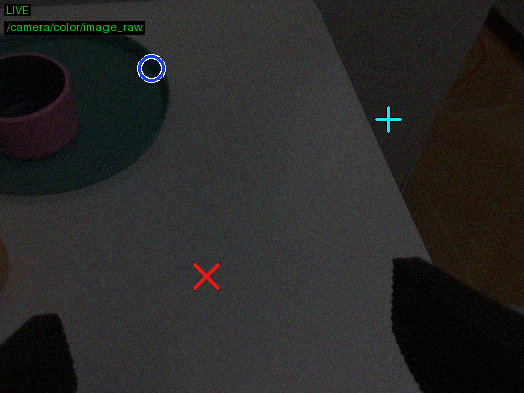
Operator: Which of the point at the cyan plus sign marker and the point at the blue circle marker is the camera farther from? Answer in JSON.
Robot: {"estimate": "point at the cyan plus sign marker"}
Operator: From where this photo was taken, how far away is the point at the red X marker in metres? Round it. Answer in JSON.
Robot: {"estimate_m": 0.38}
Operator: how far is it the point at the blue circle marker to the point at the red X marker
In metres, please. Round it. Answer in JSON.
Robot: {"estimate_m": 0.25}
